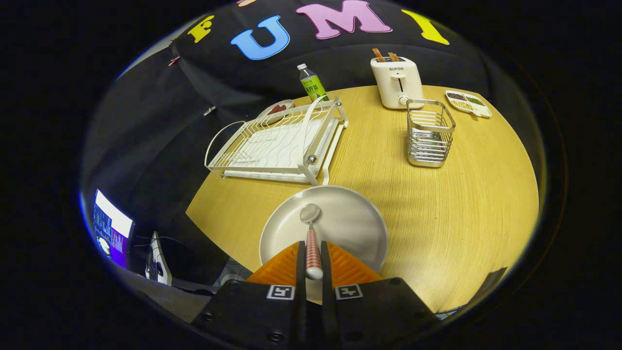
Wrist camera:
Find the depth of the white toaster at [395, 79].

Approximately 264 mm.

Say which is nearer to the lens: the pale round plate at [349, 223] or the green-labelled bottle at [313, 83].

The pale round plate is in front.

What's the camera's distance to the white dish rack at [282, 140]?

I'd estimate 455 mm.

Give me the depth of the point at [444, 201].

Approximately 175 mm.

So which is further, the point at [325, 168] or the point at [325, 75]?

The point at [325, 75] is farther.

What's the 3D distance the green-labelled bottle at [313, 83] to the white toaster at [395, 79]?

My estimate is 257 mm.

